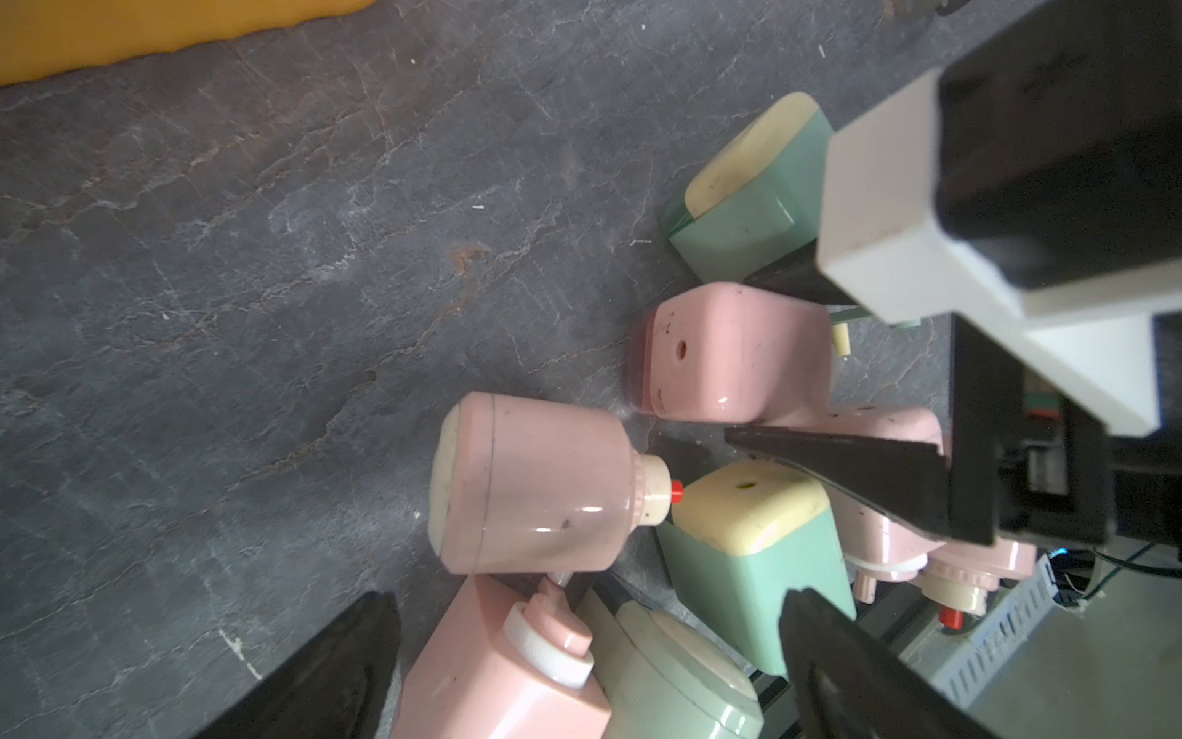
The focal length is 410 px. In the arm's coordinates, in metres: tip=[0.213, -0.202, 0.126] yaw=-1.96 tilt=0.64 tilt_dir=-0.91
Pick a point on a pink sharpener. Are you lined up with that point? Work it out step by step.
Pink sharpener: at (506, 678)
Spot straight below the gripper: (548, 557)
Gap right in the image ≈ -0.011 m
Gap up in the image ≈ -0.036 m
Image right, in the arm's axes = (cos(yaw), sin(yaw)) = (cos(-1.96), sin(-1.96)) = (-0.379, -0.925)
Image up, in the arm's axes = (-sin(yaw), cos(yaw)) = (0.925, -0.379)
Move = gap right × image right + gap up × image up = -0.011 × (-0.379, -0.925) + (-0.036) × (0.925, -0.379) = (-0.029, 0.024) m
Goal = tip + move = (0.213, -0.202) + (-0.029, 0.024) = (0.184, -0.178) m
Length of the move = √((-0.029)² + 0.024²) = 0.038 m
Lined up (within 0.02 m)? 0.038 ≥ 0.02, so no
